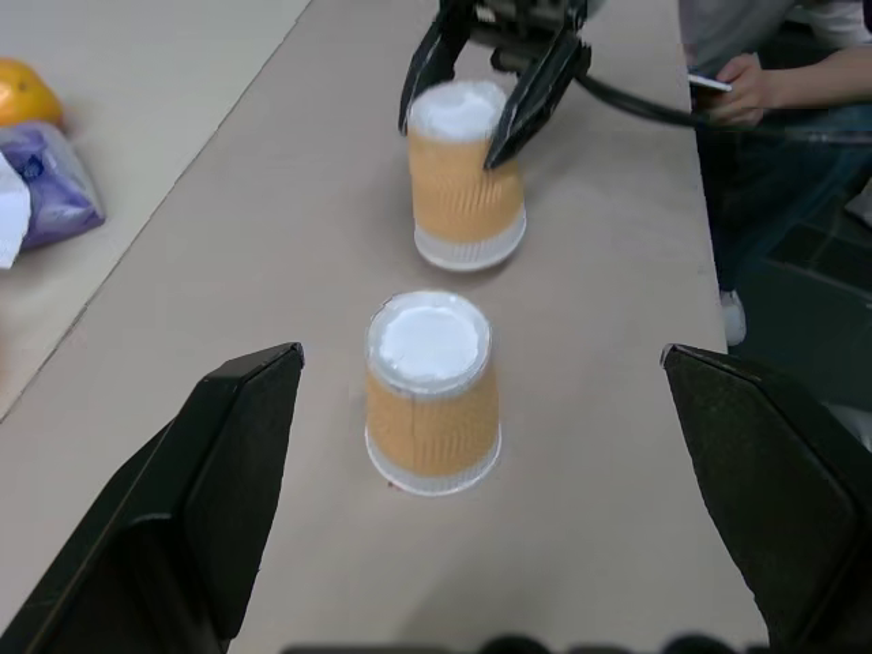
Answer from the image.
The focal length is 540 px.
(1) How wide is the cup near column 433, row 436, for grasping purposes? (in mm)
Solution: 56
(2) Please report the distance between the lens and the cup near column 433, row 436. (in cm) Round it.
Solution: 22
